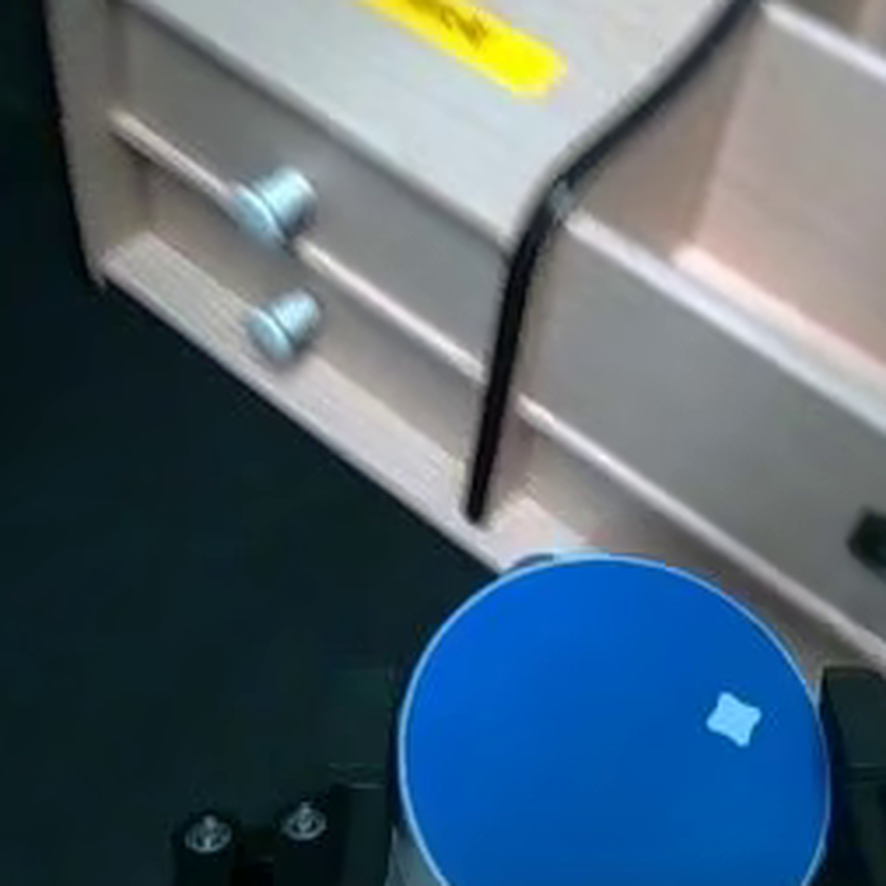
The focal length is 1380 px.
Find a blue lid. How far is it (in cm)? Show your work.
Location: (611, 751)
Opposite edges: (400, 772), (824, 772)
Apparent span = 824 − 400 = 424 px
Actual span ≈ 4.6 cm
Distance = focal length × actual span / apparent span = 1380 × 4.6 / 424 = 15.0 cm
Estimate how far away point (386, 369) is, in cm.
28.5
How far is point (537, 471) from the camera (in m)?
0.28
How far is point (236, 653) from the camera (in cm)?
25.8
